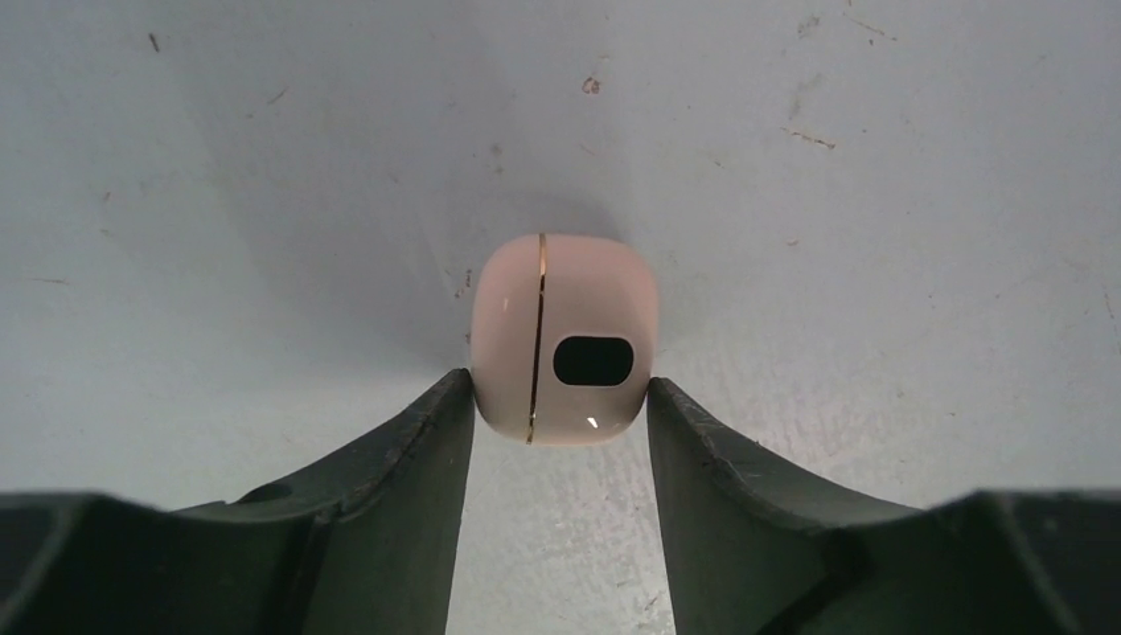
the beige case, width Answer: approximately 0.044 m
How far is the beige case from me, looking through this camera? Answer: approximately 0.128 m
